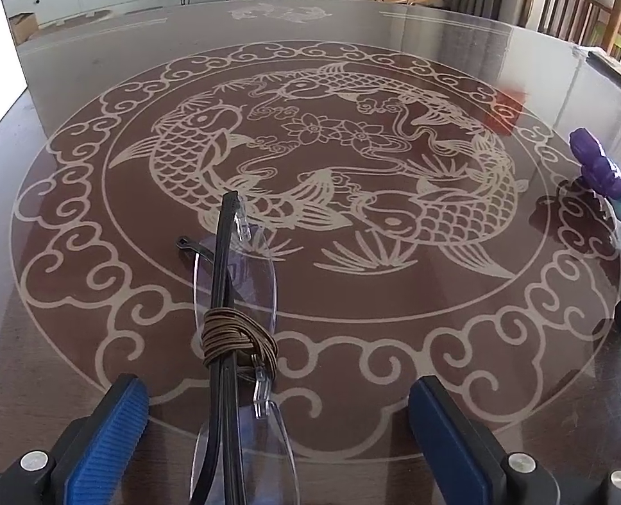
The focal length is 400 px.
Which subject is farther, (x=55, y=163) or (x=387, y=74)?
(x=387, y=74)

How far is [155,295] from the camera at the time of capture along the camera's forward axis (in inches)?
5.50

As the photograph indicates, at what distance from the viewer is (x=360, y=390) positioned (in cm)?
12.2

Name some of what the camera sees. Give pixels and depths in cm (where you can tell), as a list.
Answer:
- wand (605,178): 17.7 cm
- glass-topped round table (349,43)
- brown cord (237,339)

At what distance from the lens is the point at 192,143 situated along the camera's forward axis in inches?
8.08

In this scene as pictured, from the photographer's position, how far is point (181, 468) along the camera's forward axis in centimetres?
10.0

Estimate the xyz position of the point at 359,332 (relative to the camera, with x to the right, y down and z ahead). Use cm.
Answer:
(1.7, 2.8, 13.6)

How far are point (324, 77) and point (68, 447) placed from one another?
0.892ft

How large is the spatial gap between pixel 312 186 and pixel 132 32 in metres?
0.331

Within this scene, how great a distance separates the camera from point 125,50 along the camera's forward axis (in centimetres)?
31.4

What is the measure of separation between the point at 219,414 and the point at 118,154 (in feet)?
0.538

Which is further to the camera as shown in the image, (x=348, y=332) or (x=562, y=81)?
(x=562, y=81)

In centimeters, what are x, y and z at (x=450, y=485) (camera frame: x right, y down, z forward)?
(3.4, 5.4, 7.7)

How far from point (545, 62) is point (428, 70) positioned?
0.774 ft

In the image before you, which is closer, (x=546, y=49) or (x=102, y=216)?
(x=102, y=216)

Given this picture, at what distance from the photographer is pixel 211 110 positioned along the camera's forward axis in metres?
0.230

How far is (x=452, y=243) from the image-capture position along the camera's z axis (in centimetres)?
16.8

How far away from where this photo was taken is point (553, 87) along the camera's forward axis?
333 millimetres
